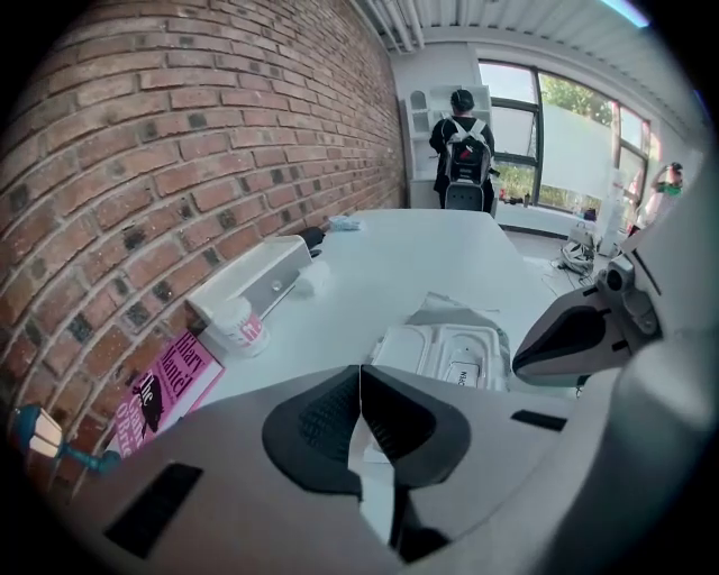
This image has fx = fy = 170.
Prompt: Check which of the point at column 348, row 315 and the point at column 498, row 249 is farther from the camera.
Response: The point at column 498, row 249, I'd say.

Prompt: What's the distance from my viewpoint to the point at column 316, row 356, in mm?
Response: Depth: 206 millimeters.

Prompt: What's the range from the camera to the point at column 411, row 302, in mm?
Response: Somewhere near 257 millimeters.

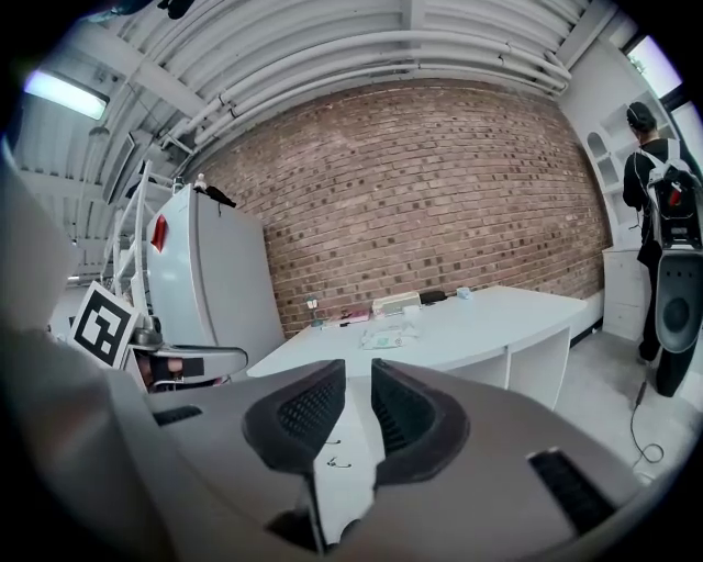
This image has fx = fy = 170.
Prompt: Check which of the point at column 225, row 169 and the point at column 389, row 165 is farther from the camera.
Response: The point at column 225, row 169, I'd say.

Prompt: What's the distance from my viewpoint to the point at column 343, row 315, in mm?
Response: Depth: 938 millimeters.

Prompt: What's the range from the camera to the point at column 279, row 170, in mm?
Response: Somewhere near 1031 millimeters.

